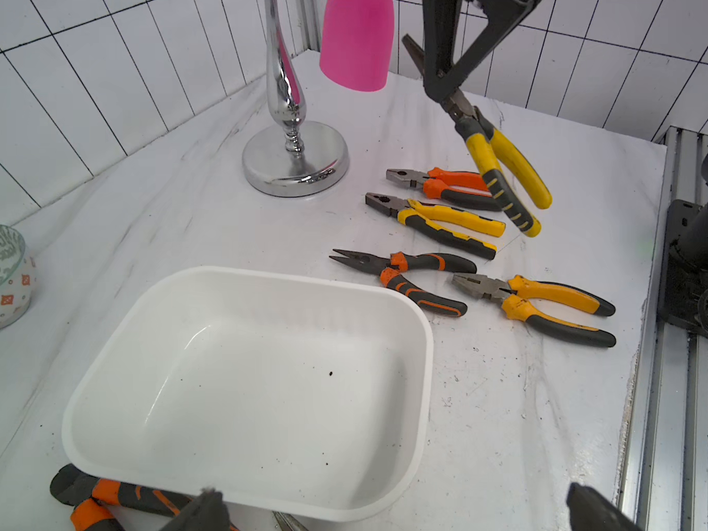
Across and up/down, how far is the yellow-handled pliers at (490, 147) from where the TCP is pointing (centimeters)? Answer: 6.6 to the right and 7.2 up
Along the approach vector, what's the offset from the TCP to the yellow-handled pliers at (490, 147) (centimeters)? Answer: 18.1
